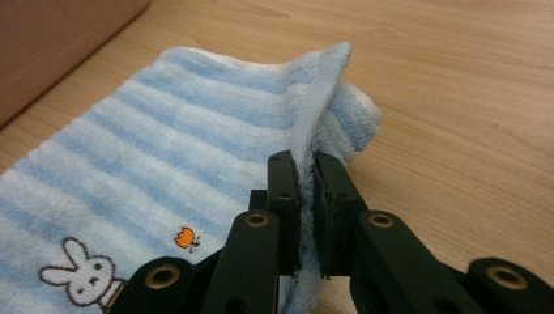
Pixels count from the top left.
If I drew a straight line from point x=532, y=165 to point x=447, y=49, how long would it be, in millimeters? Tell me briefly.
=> Point x=532, y=165 and point x=447, y=49 are 89 mm apart.
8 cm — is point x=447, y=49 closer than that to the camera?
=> No.
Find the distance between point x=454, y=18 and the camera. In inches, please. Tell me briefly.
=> Point x=454, y=18 sits 7.8 in from the camera.
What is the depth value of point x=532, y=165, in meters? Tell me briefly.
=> In this image, the depth of point x=532, y=165 is roughly 0.137 m.
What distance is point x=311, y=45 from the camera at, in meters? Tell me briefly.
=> The distance between the lens and point x=311, y=45 is 0.200 m.
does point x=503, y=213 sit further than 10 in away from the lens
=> No.
